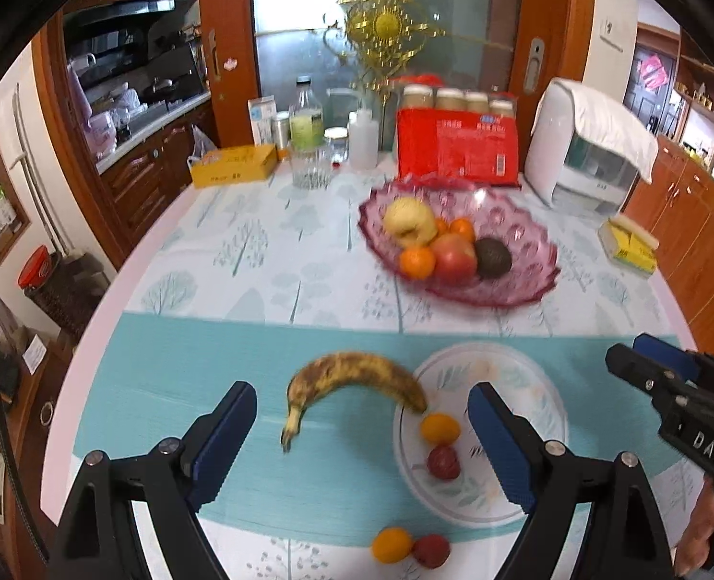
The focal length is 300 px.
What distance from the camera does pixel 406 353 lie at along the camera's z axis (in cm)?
31.7

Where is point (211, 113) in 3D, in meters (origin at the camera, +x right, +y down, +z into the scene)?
(-1.030, -1.273, 1.641)

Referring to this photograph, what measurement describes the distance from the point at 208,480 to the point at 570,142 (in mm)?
674

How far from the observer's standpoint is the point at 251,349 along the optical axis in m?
0.317

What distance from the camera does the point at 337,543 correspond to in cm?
18.6

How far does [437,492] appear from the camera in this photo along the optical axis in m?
0.218

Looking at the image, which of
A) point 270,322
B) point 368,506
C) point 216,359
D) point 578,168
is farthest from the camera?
point 578,168

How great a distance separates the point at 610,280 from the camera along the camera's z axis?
1.331ft

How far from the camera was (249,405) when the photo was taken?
0.333 feet

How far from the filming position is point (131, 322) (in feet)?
1.100

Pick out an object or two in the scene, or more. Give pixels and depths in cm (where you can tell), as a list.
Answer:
- small orange fruit (439, 427): 23.7 cm
- spotted banana (355, 376): 27.4 cm
- white appliance (586, 149): 41.5 cm
- yellow box (232, 166): 55.1 cm
- red packet (456, 149): 49.7 cm
- glass (309, 171)

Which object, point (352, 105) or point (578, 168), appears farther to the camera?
point (352, 105)

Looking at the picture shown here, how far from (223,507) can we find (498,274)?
0.412 metres

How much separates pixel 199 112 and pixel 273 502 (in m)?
2.138

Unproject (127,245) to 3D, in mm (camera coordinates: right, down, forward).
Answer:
(-1050, -222, 1041)

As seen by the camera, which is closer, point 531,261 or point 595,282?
point 531,261

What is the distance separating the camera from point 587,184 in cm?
45.6

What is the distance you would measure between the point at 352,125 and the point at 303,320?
0.429 metres
